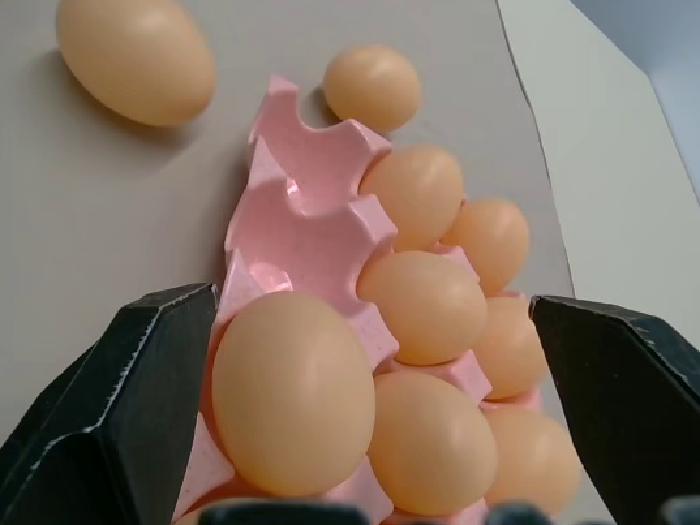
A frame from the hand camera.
Question: Which one is more distant from the lens: the spot at (160, 30) or the egg carton near (303, 210)?
Answer: the egg carton near (303, 210)

Question: Relative to the camera, is the spot at (549, 193) nearer than the spot at (505, 468)? Yes or no?
Answer: no

Question: Now find how far the spot at (366, 477) is from the egg carton near (303, 210).
Answer: roughly 0.090 m

Question: Which sits further from the lens, the spot at (366, 477) or the spot at (352, 170)?
Answer: the spot at (352, 170)

Question: Checking: how far is the spot at (608, 404) from my camera right now?
Answer: roughly 0.078 m

